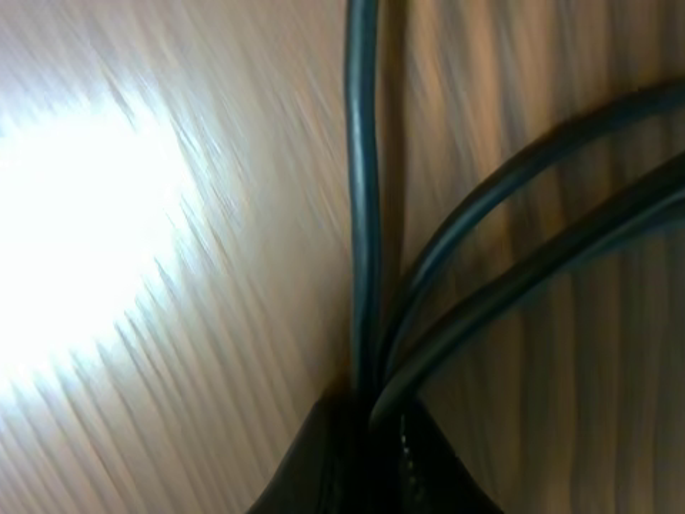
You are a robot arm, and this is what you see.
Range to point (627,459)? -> 10.3 cm
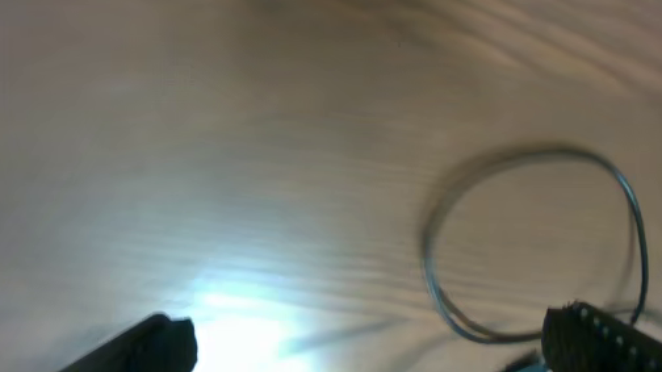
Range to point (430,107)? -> 27.3 cm
